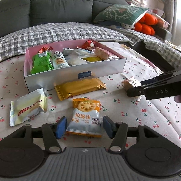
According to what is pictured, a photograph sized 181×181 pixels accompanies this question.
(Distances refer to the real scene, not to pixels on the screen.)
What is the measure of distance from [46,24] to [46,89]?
2.301 feet

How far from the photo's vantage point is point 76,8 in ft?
2.32

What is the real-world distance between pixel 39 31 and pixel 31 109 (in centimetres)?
39.2

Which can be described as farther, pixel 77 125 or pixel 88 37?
pixel 88 37

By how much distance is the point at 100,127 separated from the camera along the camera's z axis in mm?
142

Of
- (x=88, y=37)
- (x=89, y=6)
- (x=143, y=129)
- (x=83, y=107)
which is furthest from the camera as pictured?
(x=89, y=6)

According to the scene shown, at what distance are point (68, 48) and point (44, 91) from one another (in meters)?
0.18

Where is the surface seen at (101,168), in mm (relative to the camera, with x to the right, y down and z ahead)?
(7, 41, 43)

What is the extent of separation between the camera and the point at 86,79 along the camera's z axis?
0.23m

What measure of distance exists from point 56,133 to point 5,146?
54 millimetres

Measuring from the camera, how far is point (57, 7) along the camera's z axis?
63.0 cm

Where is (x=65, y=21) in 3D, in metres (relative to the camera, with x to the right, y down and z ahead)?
(-0.204, -0.591, 0.718)

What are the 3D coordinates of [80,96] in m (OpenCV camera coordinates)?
(-0.019, 0.011, 0.200)

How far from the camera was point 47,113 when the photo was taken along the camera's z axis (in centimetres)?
16.6

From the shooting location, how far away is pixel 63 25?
60.9 centimetres

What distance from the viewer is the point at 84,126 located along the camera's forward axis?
0.454 ft

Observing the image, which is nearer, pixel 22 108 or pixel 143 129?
pixel 143 129

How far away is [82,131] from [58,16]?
35.13 inches

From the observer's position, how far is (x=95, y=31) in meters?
0.47

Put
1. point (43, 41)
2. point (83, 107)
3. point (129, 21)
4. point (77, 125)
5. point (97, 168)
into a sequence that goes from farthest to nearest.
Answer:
1. point (129, 21)
2. point (43, 41)
3. point (83, 107)
4. point (77, 125)
5. point (97, 168)

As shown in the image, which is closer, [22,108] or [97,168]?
[97,168]

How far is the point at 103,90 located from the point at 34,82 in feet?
0.47

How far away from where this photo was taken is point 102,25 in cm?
80.4
